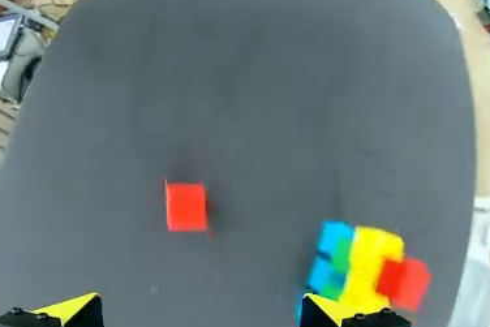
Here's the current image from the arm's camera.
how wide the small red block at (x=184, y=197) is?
Approximately 2.9 centimetres.
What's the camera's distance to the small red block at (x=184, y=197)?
20.5 centimetres or so.
